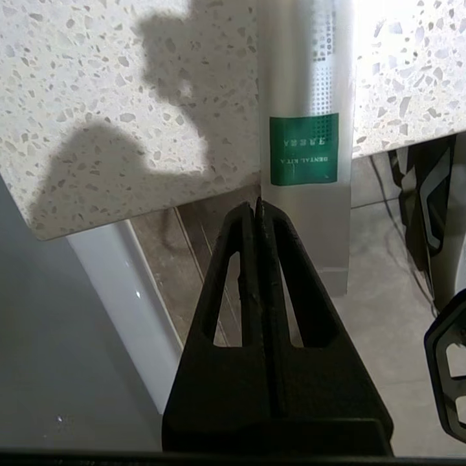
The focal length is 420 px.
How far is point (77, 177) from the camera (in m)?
0.204
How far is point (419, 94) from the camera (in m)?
0.165
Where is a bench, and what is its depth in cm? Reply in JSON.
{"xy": [96, 97], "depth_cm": 18.6}
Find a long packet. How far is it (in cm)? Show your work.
Position in the image: (307, 138)
Edge pixels: (261, 148), (352, 147)
Apparent size = √((352 - 261)² + (148 - 147)²) = 91 px
Actual size ≈ 3.7 cm
Distance from the camera = focal length × actual size / apparent size = 420 × 3.7 / 91 = 17.1 cm
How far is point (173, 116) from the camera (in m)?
0.185
